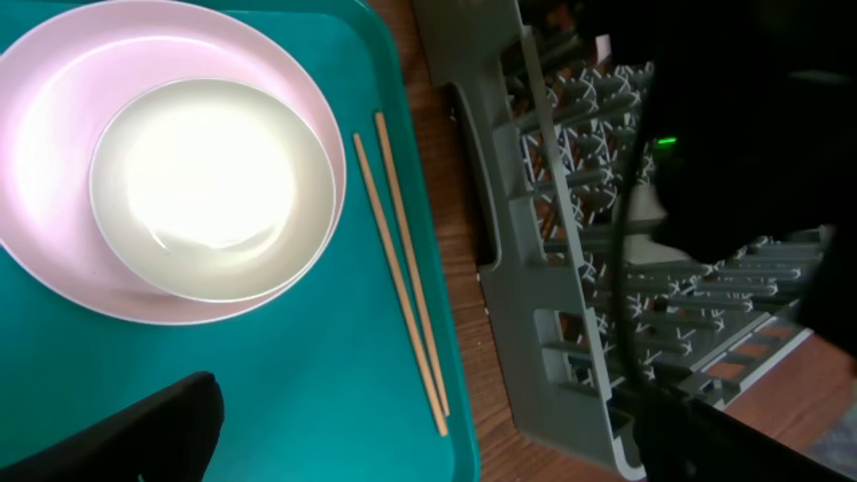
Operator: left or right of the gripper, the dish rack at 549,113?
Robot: right
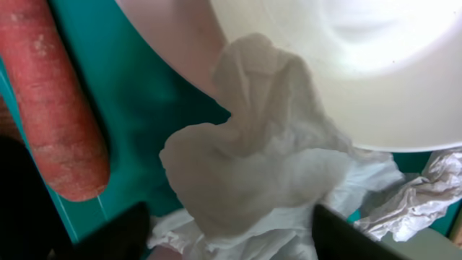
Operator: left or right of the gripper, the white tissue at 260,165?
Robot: right
